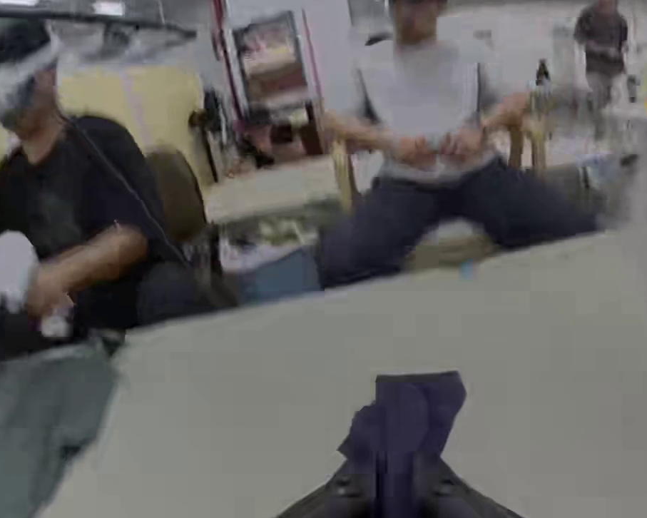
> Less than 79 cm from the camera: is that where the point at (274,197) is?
no
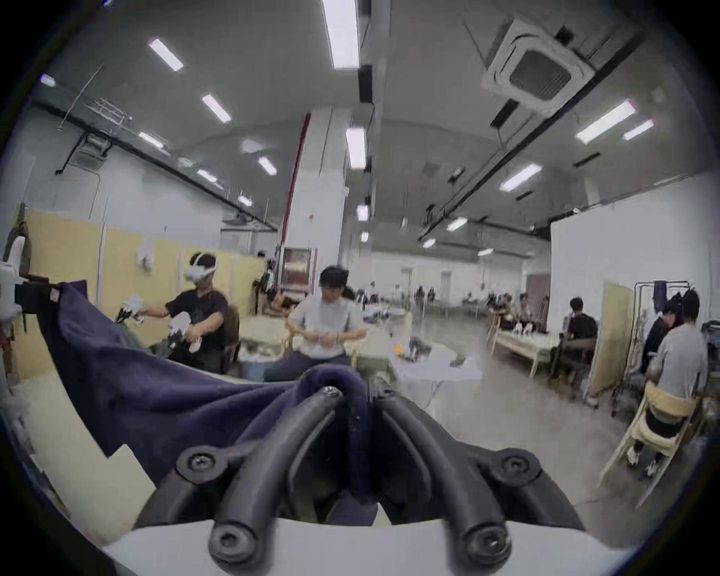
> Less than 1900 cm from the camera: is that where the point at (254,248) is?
yes
